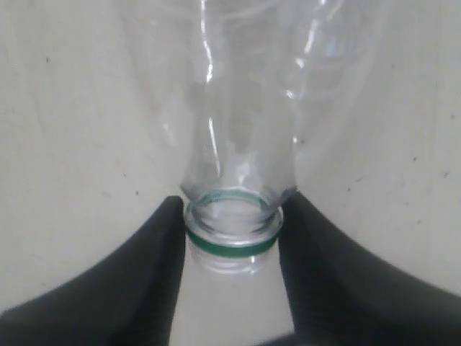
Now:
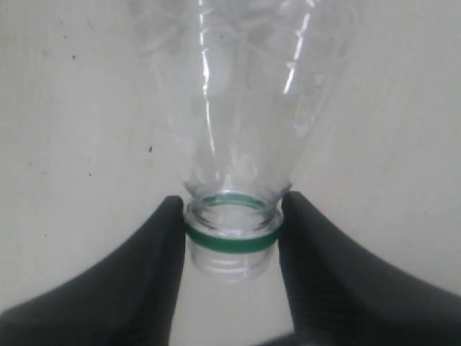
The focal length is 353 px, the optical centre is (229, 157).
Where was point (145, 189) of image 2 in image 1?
[241, 320]
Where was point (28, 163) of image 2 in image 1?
hidden
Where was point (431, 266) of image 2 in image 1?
out of view
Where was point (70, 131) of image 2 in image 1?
hidden
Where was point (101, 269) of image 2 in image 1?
on the gripper
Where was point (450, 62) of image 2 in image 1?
out of view
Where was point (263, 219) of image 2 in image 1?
moved
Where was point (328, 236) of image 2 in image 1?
on the gripper
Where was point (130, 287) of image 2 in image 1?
on the gripper
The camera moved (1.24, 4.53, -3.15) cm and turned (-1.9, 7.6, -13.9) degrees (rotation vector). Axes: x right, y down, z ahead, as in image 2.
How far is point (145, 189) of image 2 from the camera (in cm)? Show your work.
In image 1: (241, 320)
Lens distortion: small
With the camera's turn undone = (241, 320) rotated by (1.9, -7.6, 13.9) degrees = (157, 300)
Disparity in y = 300 − 189 = 111 px
Pixels from centre = 300 − 157 = 143 px
Depth = (focal length × move down − pixels from centre × move ahead) / disparity = (353 × 4.53 − 143 × (-3.15)) / 111 = (1599.09 − (-450.45)) / 111 = 2049.54 / 111 = 18.5 cm
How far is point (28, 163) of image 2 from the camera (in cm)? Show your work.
In image 1: hidden, so can't triangulate
Depth by eye ≈ 19.1 cm
